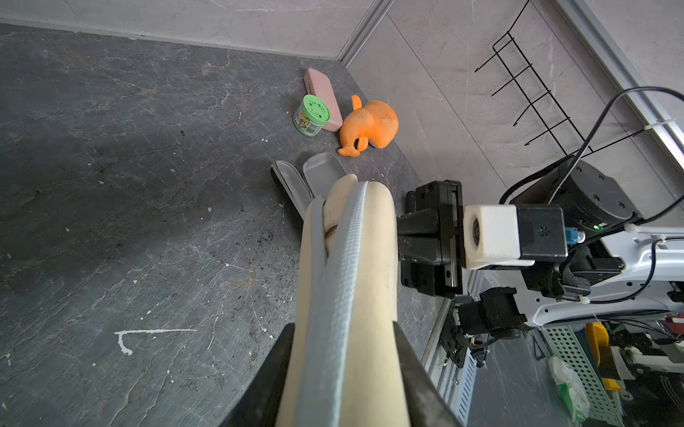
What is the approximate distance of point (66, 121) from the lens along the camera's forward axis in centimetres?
27.9

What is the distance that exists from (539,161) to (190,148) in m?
0.817

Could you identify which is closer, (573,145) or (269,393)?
(269,393)

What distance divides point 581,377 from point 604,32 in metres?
0.892

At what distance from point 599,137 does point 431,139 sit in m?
0.389

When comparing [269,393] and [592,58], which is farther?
[592,58]

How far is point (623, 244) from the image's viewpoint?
0.247 metres

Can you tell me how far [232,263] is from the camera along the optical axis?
0.325 m

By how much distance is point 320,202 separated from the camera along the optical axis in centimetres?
12.7

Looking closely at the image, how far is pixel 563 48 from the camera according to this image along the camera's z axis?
0.551 metres

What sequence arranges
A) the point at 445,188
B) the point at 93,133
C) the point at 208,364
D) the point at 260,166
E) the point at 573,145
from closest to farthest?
the point at 445,188
the point at 208,364
the point at 93,133
the point at 260,166
the point at 573,145

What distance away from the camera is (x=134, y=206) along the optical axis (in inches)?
11.19

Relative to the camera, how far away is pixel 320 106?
527 millimetres

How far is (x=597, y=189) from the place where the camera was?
0.186 meters

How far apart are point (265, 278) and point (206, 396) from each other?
0.432 ft

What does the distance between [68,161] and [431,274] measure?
0.405m

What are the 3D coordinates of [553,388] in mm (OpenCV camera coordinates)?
(636, 516, 715)

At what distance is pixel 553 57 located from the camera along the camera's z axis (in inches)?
22.25

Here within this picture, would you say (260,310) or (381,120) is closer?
(260,310)

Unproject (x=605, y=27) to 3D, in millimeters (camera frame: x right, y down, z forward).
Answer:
(558, -349, 503)

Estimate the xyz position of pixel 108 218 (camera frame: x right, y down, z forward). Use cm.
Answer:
(-25.8, 1.5, 26.5)

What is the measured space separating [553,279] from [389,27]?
2.559 feet

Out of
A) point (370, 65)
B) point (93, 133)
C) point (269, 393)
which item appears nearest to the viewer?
point (269, 393)
